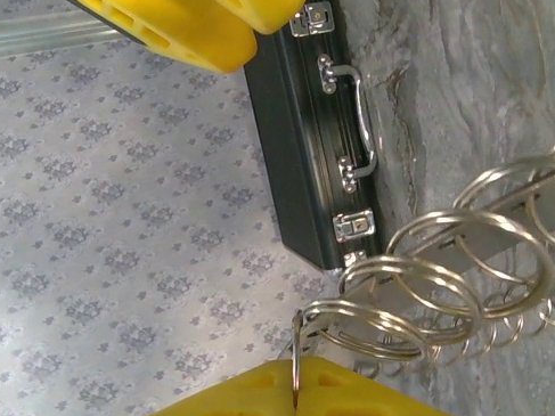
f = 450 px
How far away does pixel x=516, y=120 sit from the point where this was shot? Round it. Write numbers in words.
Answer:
twenty-five centimetres
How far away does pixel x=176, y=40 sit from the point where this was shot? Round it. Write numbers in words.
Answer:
fourteen centimetres
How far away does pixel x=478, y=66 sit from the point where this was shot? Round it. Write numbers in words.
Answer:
twenty-seven centimetres
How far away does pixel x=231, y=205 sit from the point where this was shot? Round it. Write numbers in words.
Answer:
seventy-two centimetres
